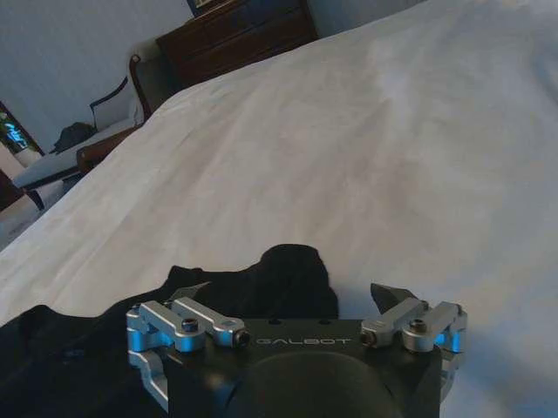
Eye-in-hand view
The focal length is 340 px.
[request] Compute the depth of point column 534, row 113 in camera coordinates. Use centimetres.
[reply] 29.0
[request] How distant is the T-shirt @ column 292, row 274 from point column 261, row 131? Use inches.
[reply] 15.0
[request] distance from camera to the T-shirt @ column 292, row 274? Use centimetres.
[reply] 22.3
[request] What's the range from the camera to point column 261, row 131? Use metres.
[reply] 0.562
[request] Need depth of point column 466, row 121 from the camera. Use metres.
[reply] 0.327
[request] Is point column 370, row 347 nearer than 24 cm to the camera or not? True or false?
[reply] True
